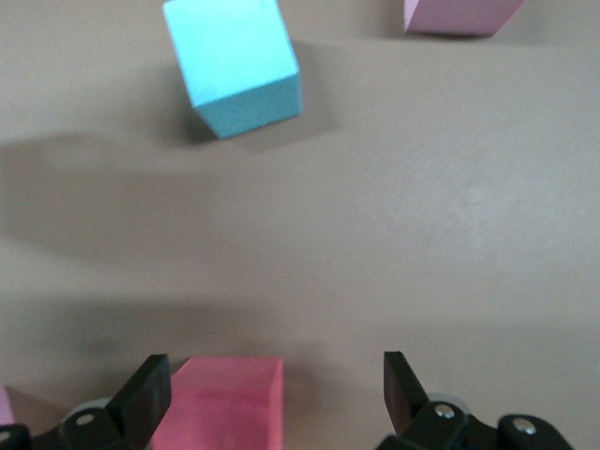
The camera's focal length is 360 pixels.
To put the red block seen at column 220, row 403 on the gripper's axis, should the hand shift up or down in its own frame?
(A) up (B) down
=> (B) down
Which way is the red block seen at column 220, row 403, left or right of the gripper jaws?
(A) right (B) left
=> (B) left
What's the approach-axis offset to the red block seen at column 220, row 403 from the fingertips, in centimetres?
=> 1.0 cm.
